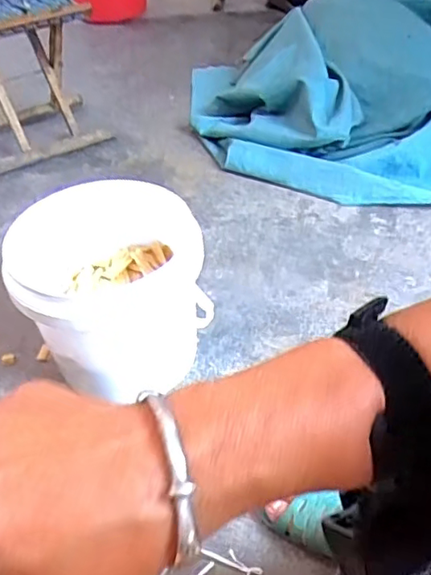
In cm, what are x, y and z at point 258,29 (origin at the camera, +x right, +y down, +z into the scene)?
(13.2, -79.1, 183.1)

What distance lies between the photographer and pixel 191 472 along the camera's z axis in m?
0.188

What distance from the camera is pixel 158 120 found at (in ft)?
4.765

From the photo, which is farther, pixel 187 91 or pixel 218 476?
pixel 187 91

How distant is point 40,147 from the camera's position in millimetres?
1361

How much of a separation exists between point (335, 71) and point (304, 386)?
1121 mm

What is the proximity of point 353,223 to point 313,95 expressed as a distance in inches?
10.77

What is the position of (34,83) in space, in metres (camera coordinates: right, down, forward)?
(-0.446, -0.502, 1.467)

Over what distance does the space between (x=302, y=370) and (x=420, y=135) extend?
3.482 ft

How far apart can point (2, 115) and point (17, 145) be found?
6.9 centimetres

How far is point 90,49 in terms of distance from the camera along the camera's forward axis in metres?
1.685

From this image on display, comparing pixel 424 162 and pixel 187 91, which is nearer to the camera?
pixel 424 162

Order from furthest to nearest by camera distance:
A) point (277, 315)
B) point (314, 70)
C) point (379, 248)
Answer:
point (314, 70), point (379, 248), point (277, 315)

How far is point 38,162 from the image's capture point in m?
1.297

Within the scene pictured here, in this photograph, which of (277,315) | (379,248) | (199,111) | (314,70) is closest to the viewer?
(277,315)

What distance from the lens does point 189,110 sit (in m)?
1.443

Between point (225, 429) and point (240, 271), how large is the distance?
838 mm

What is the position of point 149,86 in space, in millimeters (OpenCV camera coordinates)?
(-178, -541, 1604)

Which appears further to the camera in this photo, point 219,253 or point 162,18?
point 162,18

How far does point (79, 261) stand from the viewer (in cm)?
86.8

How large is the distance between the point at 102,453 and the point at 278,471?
58mm

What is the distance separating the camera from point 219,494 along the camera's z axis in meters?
0.188

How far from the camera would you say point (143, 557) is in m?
0.184
